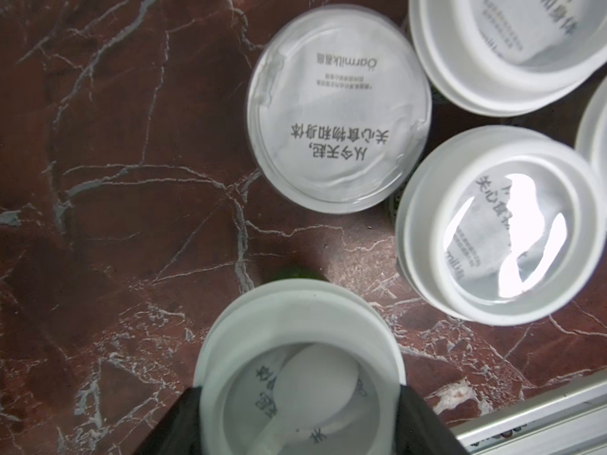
Q1. Does the small round white-lidded yogurt cup @ (338, 95) have a width larger than 7 inches? (Y/N)
A1. N.

